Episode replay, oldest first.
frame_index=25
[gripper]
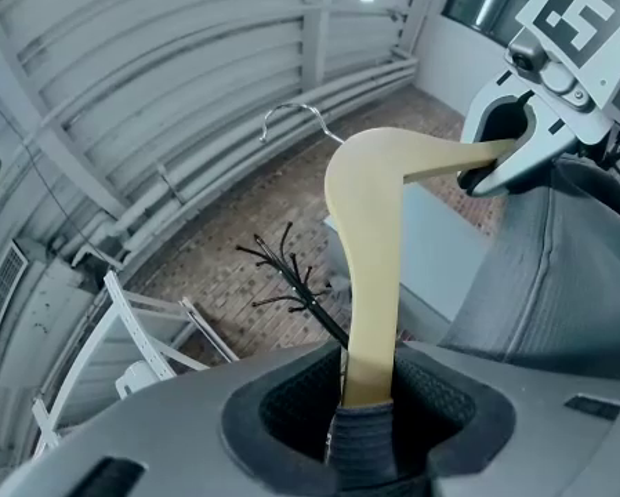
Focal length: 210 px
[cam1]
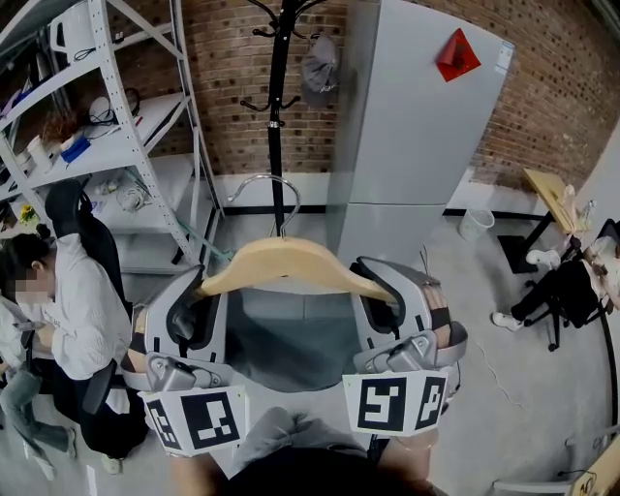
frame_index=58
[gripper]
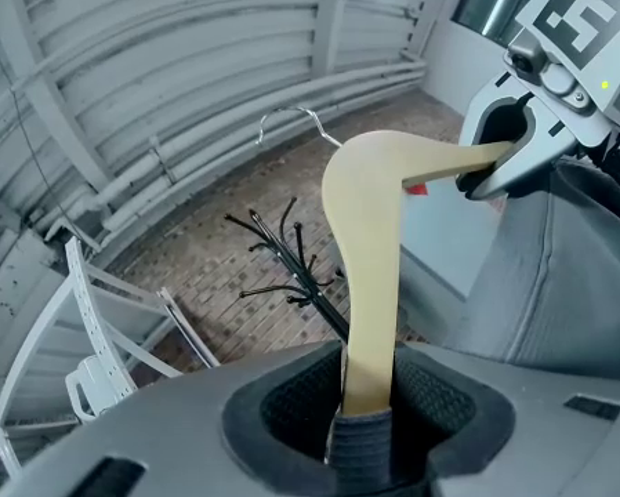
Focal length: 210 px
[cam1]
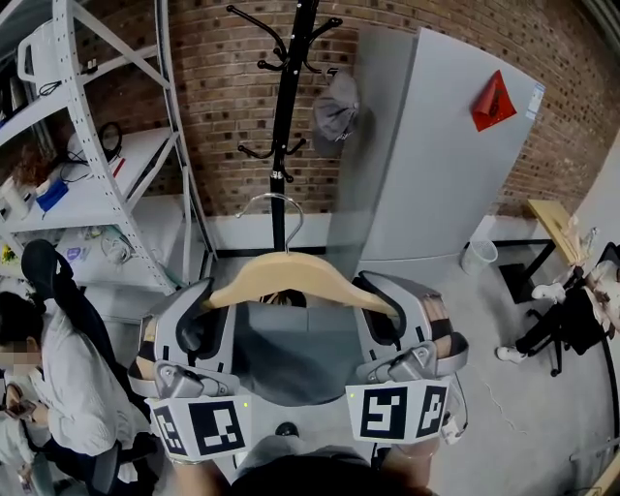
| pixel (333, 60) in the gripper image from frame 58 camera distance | 151 centimetres |
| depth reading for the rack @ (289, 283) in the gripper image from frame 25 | 89 centimetres |
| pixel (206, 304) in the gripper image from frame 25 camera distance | 135 centimetres |
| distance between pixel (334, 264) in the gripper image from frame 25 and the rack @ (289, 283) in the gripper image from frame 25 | 44 centimetres |
